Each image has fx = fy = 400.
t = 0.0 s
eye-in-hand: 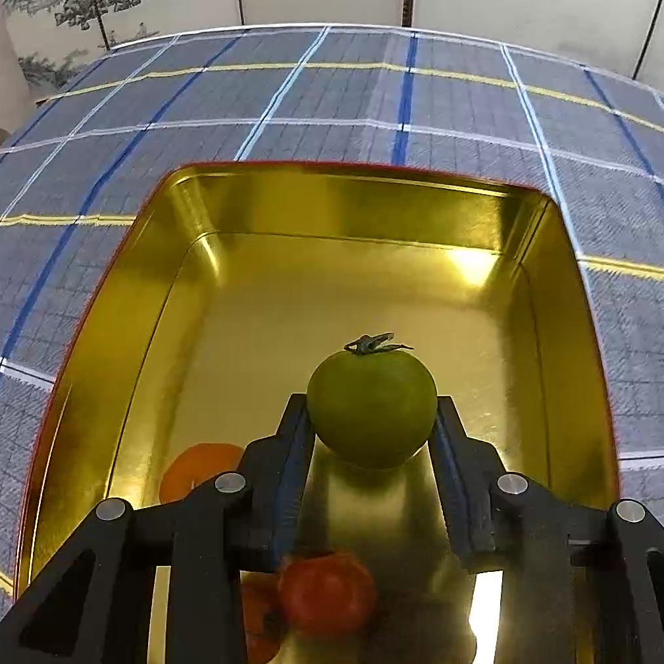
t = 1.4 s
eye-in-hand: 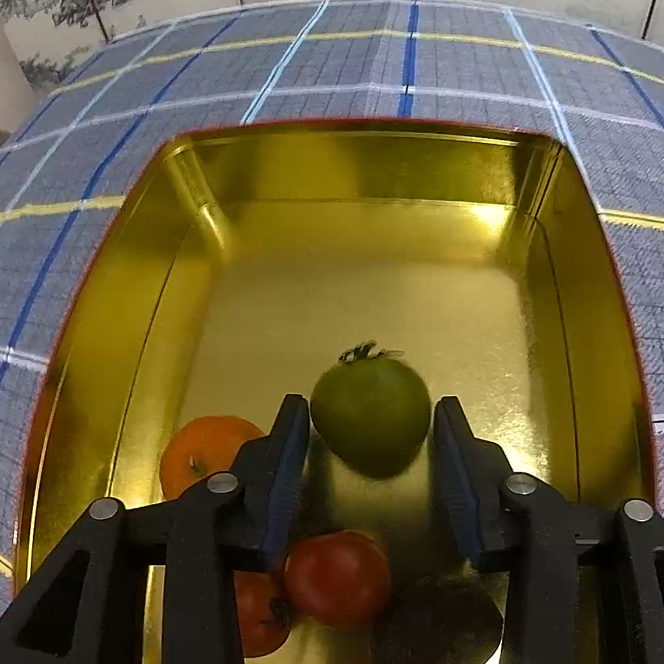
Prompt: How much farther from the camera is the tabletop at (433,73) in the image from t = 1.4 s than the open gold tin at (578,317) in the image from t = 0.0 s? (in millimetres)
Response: 132 millimetres

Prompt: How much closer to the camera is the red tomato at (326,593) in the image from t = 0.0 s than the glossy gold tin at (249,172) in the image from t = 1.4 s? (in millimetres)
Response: 80 millimetres

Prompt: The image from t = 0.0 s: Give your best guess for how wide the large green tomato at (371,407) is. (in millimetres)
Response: 36 millimetres

